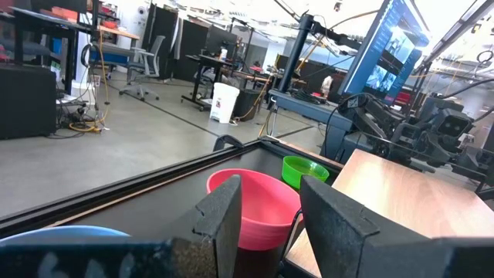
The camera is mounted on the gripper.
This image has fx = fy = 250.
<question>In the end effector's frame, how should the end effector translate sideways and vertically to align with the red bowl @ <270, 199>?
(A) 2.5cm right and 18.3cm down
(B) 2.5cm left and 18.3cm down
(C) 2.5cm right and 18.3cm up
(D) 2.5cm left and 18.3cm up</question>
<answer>(A) 2.5cm right and 18.3cm down</answer>
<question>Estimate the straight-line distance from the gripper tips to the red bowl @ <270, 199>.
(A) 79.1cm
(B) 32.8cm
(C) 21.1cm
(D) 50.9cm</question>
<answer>(B) 32.8cm</answer>
